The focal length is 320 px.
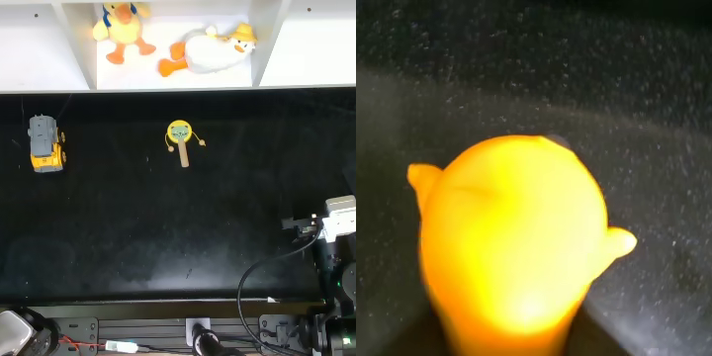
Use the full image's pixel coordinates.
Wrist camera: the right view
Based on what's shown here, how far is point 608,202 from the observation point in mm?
209

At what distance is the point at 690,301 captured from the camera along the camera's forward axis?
0.647 ft

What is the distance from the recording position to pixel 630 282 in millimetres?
196

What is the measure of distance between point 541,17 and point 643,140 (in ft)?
0.40

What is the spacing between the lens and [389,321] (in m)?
0.17

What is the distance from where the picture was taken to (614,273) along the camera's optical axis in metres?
0.20

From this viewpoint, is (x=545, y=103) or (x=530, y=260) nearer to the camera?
(x=530, y=260)

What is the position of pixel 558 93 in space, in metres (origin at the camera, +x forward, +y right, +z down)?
(0.229, 0.016, -0.059)

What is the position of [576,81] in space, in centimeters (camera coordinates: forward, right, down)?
(23.3, 2.9, -6.8)

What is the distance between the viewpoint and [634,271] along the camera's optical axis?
0.651ft

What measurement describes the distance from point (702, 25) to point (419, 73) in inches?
8.39

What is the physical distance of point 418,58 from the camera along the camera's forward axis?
22.6 centimetres

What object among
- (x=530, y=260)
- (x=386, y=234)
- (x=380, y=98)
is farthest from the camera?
(x=380, y=98)

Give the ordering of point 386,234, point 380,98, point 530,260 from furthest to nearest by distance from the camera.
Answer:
point 380,98
point 386,234
point 530,260

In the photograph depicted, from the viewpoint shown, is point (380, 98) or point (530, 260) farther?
point (380, 98)

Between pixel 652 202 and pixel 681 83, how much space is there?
9.1cm

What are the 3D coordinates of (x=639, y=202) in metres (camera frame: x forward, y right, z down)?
(0.211, 0.064, 0.015)

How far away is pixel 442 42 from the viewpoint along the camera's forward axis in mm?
232

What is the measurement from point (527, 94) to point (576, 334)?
184 millimetres

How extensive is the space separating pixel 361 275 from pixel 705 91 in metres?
0.26

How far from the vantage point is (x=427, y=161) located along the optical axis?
0.20m

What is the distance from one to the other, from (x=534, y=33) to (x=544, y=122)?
7.4cm
